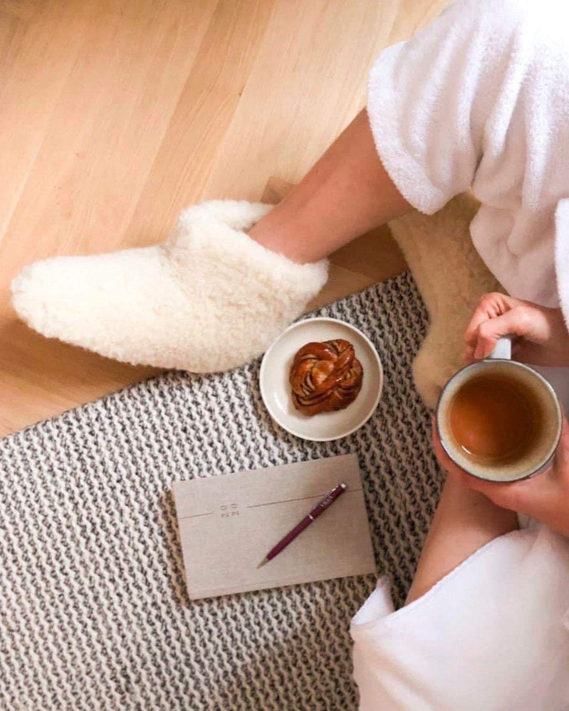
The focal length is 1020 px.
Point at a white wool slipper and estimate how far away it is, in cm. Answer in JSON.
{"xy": [174, 294], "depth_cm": 108.3}
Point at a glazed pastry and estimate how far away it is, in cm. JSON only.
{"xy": [325, 377], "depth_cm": 108.1}
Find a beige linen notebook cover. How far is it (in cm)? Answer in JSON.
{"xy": [265, 520], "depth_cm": 111.1}
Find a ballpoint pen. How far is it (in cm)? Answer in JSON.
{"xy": [305, 522], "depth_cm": 109.7}
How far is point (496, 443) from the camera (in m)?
0.927
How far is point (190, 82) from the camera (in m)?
1.176
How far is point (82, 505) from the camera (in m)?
1.136
